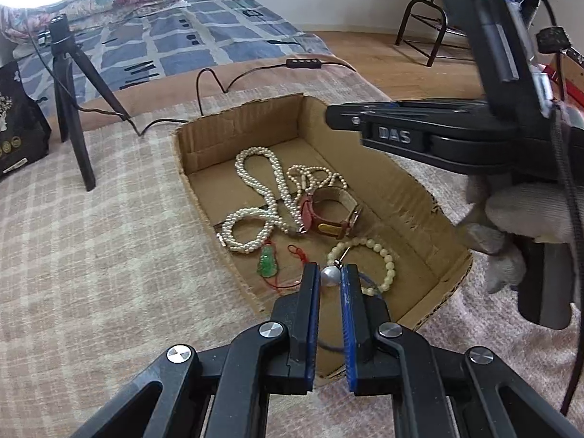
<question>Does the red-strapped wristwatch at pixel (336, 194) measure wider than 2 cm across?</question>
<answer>yep</answer>
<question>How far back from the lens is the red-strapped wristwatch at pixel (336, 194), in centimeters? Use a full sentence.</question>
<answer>From the viewpoint of this photo, the red-strapped wristwatch at pixel (336, 194) is 30.6 cm away.</answer>
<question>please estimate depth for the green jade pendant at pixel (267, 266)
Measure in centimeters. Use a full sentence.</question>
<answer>In this image, the depth of the green jade pendant at pixel (267, 266) is roughly 24.2 cm.</answer>
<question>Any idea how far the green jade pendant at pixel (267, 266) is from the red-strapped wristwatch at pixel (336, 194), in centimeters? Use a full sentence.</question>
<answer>The straight-line distance between the green jade pendant at pixel (267, 266) and the red-strapped wristwatch at pixel (336, 194) is 10.7 cm.</answer>
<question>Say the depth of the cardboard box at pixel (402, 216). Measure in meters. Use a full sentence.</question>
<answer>The depth of the cardboard box at pixel (402, 216) is 0.287 m.</answer>
